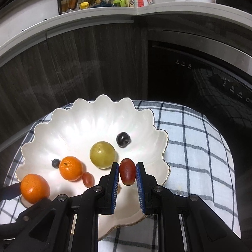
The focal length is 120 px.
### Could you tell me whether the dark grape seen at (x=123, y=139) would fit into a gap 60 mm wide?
yes

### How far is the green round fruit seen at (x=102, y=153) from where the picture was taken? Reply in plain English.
That's 191 mm.

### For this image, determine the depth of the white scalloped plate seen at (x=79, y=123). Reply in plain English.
That's 276 mm.

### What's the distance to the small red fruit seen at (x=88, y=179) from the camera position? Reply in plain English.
Approximately 186 mm.

